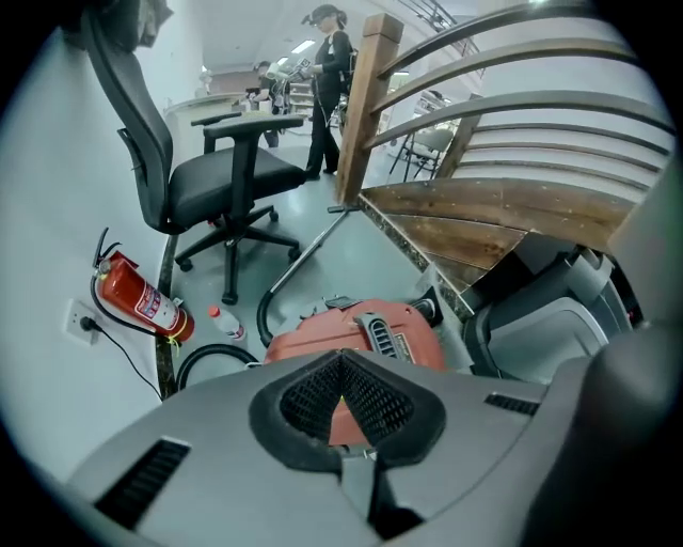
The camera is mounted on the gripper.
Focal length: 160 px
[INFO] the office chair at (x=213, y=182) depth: 39.2cm
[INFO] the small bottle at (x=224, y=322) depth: 47.6cm
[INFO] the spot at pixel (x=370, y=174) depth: 198.6cm
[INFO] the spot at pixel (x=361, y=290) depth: 82.7cm
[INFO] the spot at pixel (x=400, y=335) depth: 22.6cm
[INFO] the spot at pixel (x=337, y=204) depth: 129.4cm
